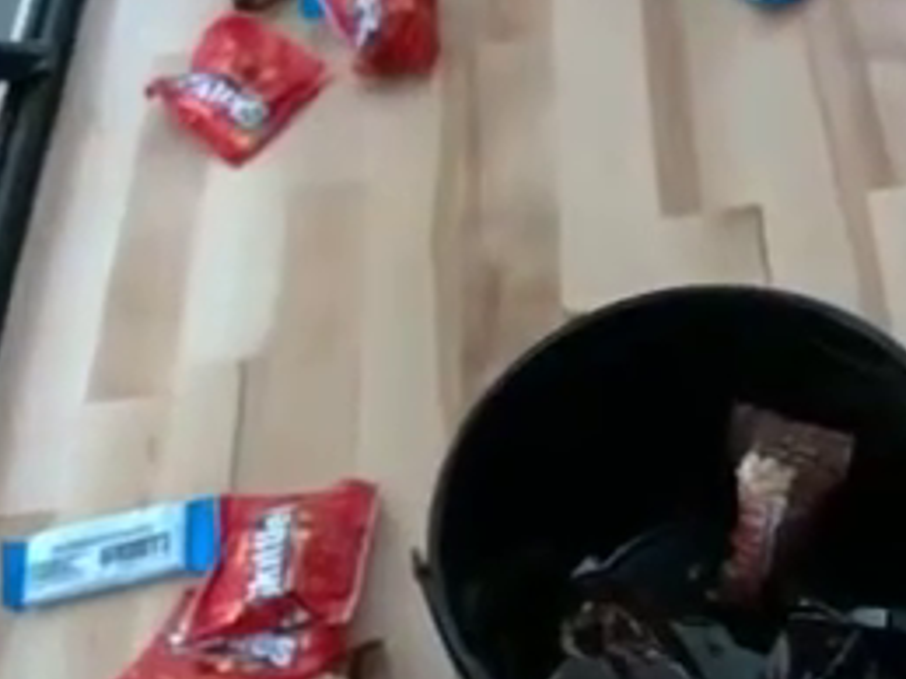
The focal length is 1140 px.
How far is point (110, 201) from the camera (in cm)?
56.9
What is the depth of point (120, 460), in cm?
49.3
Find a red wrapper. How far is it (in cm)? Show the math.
Pixel: (253, 78)
Edge pixels: (191, 130), (285, 36)
Apparent size = sqrt((285 - 191)^2 + (130 - 36)^2) = 133 px
Actual size ≈ 7.1 cm
Distance = focal length * actual size / apparent size = 1140 * 7.1 / 133 = 60.9 cm
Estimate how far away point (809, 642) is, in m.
0.378
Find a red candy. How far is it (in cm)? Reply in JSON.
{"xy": [285, 582], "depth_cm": 41.8}
